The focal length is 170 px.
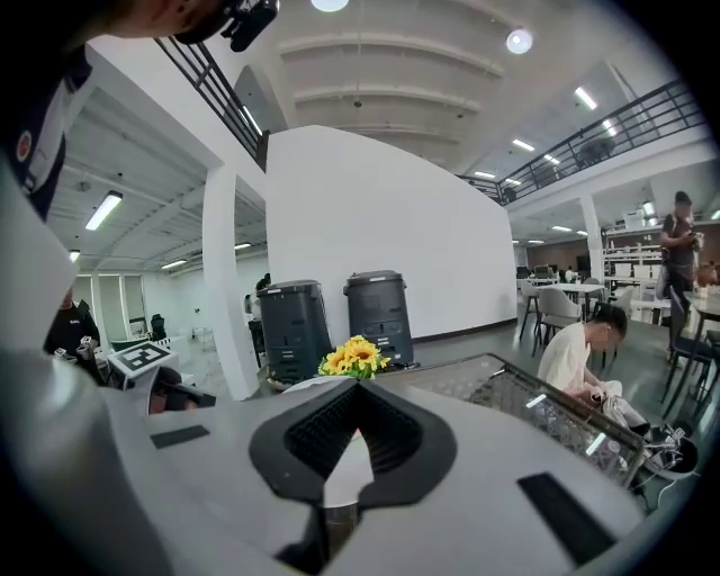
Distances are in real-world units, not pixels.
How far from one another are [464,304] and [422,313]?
682 mm

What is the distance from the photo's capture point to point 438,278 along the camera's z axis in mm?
2216

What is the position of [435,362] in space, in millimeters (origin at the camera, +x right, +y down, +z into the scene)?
(816, 758, 1664)

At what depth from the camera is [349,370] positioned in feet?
1.264

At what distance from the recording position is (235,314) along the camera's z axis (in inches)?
52.00

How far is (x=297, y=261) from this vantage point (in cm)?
209.9

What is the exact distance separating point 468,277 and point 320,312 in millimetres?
2121

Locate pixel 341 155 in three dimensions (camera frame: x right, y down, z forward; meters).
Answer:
(-0.265, -1.940, 2.018)

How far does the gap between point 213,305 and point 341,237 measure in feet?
5.236

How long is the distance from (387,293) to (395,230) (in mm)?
1101

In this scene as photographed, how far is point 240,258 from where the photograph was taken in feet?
12.308

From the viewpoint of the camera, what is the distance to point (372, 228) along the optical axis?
2.119 m

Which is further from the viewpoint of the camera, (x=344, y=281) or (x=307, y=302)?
(x=344, y=281)

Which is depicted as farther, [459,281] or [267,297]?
[459,281]

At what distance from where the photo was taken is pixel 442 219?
85.36 inches

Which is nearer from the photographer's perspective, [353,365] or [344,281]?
[353,365]

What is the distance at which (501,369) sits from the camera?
45.6cm
